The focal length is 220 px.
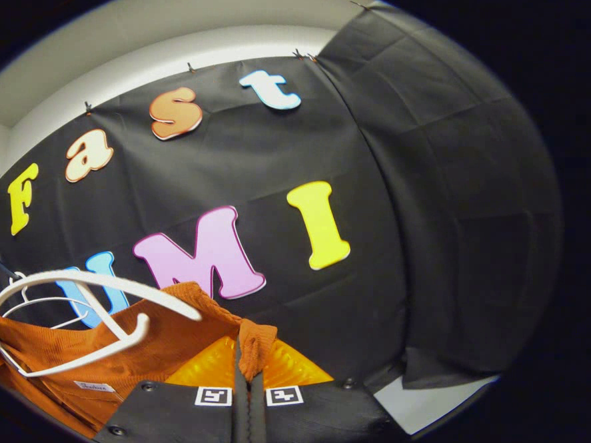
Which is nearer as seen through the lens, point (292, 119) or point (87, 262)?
point (87, 262)

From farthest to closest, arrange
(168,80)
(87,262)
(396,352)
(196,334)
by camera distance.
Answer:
1. (396,352)
2. (168,80)
3. (87,262)
4. (196,334)

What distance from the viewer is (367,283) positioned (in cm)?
73.0

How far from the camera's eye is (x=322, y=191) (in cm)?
71.6

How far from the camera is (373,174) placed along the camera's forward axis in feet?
2.620

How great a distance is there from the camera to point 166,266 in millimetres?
524

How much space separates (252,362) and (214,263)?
0.531m

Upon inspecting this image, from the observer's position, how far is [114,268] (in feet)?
1.562

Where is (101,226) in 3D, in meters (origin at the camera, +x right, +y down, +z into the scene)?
(-0.617, 0.011, 0.482)

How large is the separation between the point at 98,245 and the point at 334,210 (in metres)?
0.804

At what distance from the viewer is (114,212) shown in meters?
0.504

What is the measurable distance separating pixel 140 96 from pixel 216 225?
0.735 m

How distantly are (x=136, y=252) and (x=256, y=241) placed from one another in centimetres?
37.5

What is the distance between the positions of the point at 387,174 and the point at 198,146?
2.336ft

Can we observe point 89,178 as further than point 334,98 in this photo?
No

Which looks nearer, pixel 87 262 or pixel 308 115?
pixel 87 262

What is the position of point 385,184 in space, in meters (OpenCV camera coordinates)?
(0.374, -0.171, 0.813)

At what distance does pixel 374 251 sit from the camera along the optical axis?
75.3cm

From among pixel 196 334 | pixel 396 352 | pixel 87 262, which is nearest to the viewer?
pixel 196 334

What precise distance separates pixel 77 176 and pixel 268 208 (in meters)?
0.741

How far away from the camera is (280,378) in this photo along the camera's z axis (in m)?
0.076

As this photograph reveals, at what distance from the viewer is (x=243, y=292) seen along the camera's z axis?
1.912 ft

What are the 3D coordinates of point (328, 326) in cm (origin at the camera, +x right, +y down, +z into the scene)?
(13.6, 40.9, 66.4)
